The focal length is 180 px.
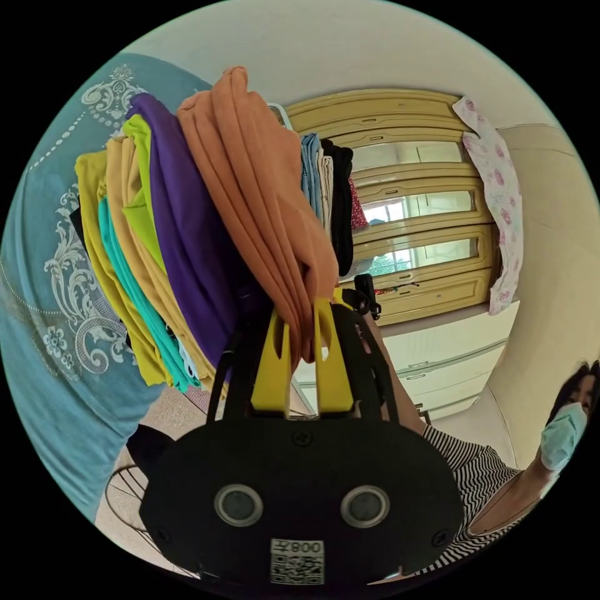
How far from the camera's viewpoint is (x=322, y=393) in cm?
6.6

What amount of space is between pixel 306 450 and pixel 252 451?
0.057 feet

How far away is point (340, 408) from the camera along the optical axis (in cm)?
6.1

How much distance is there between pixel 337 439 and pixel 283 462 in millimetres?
19

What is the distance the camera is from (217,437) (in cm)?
4.5

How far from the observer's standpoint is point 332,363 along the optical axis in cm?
7.7

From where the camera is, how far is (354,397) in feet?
0.210

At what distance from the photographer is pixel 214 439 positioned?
44mm

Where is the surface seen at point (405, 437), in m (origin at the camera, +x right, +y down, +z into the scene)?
(0.036, 0.046, 0.044)

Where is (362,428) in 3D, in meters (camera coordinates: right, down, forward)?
(0.020, 0.041, 0.048)

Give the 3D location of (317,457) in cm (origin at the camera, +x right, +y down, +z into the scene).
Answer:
(0.5, 4.7, 4.2)

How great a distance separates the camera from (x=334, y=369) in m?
0.075

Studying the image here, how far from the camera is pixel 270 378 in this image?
7.2 cm

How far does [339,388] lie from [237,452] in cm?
4.6

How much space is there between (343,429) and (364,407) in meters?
0.015

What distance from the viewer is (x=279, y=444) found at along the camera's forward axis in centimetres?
4.5
